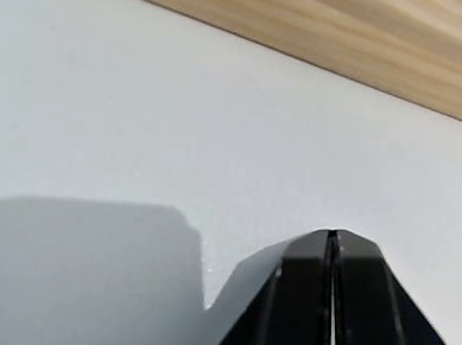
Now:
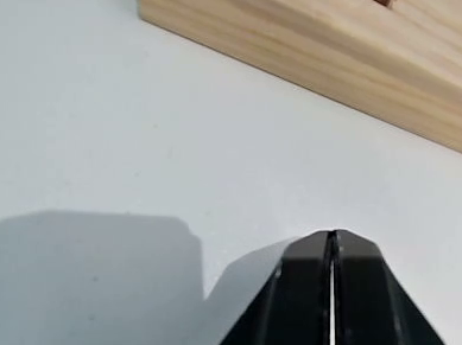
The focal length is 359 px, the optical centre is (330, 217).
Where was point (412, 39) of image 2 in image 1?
out of view
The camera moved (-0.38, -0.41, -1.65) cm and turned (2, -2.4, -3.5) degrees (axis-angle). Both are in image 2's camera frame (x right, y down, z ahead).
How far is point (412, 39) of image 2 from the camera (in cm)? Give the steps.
Match in image 1: out of view, so can't triangulate
Depth: about 11.5 cm
